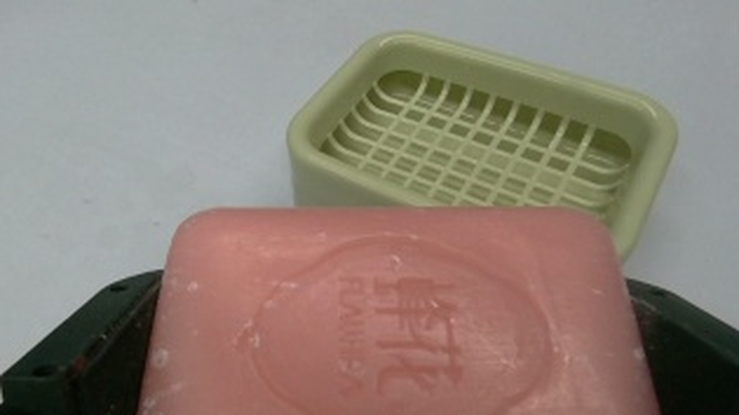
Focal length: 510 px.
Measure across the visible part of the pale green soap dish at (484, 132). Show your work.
True size ≈ 12.4 cm
Opposite edges: (300, 110), (666, 168)
Apparent size = sqrt((666 - 300)^2 + (168 - 110)^2) = 371 px
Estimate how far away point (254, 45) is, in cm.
26.7
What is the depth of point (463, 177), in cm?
18.6
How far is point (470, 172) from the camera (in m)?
0.193
